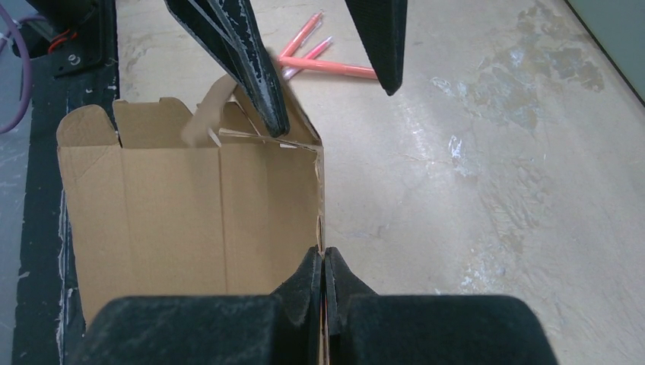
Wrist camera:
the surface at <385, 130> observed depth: 35.1 centimetres.
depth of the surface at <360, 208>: 32.5 centimetres.
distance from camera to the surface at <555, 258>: 28.7 centimetres.
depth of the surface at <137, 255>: 26.2 centimetres.
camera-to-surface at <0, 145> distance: 40.3 centimetres.
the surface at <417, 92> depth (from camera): 36.2 centimetres.
